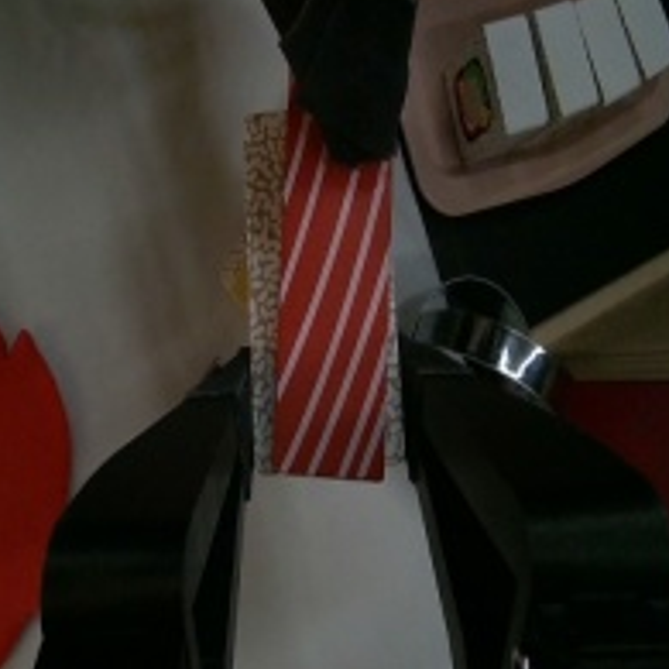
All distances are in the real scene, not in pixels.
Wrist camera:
pixel (413, 259) distance from pixel (348, 464): 6 inches
direct distance pixel (128, 180)–pixel (420, 605): 7 inches
point-to-point distance pixel (406, 560)–pixel (653, 653): 7 inches
